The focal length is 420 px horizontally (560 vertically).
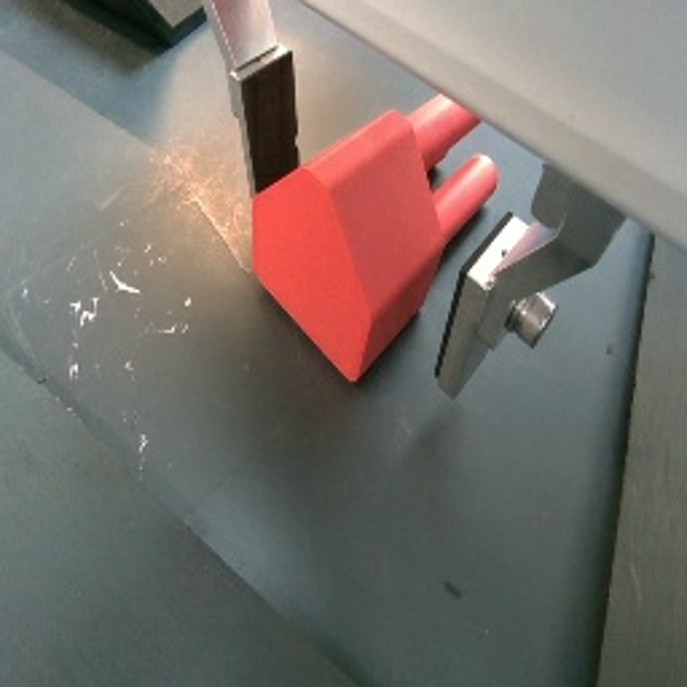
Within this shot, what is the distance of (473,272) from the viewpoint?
0.112m

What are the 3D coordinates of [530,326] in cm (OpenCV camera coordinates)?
(5.0, -0.3, 10.7)

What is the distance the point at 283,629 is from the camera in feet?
0.339

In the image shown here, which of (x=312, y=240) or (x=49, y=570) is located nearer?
(x=49, y=570)

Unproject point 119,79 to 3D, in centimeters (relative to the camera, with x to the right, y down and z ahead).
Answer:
(-11.0, -10.1, 21.2)

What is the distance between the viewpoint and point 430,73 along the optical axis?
7.8 cm

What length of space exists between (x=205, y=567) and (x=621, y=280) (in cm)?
18.3

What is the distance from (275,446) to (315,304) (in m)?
0.037

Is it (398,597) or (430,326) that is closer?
(398,597)

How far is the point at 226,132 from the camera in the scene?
0.656 ft

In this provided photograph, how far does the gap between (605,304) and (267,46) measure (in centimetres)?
15.3

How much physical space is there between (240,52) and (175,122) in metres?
0.073

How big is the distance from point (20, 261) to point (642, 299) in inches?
9.86

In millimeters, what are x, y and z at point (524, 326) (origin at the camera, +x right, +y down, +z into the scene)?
(49, -3, 108)

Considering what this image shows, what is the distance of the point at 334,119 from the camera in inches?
8.31

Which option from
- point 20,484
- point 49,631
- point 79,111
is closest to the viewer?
point 49,631

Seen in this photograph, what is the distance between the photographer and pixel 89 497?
10.4 cm

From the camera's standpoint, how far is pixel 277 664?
0.312 ft

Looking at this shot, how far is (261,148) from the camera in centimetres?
15.7

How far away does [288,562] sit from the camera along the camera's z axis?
0.393ft

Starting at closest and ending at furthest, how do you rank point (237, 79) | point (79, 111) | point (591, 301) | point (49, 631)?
point (49, 631) → point (237, 79) → point (591, 301) → point (79, 111)

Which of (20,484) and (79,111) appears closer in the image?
(20,484)

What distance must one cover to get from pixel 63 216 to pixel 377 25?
0.485ft
